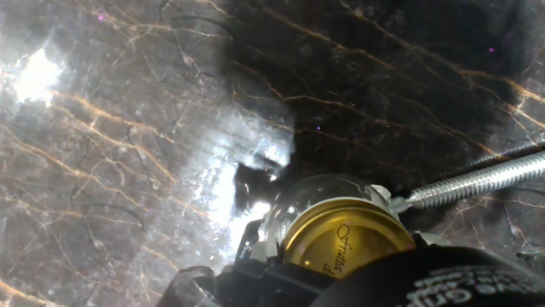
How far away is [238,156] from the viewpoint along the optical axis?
10.73 inches

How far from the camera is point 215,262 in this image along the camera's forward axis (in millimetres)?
278

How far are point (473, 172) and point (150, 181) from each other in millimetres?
225

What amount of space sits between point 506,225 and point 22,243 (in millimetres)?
345

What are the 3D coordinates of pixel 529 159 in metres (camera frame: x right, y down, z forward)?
(0.170, 0.002, 0.262)

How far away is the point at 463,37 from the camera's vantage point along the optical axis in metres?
0.264

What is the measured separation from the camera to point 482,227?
27.1 centimetres

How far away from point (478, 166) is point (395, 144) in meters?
0.059

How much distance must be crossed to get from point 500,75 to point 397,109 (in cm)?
7.3

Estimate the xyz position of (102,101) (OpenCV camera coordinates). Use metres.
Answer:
(-0.123, -0.038, 0.272)

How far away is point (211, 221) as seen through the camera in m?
0.276

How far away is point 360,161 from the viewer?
27.1cm

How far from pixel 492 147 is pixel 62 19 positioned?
0.311 metres

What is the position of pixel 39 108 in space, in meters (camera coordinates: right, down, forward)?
(-0.169, -0.033, 0.273)

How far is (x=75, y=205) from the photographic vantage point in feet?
0.910

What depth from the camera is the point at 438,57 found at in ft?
0.870

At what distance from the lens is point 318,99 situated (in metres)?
0.269

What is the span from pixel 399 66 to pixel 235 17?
0.388 ft
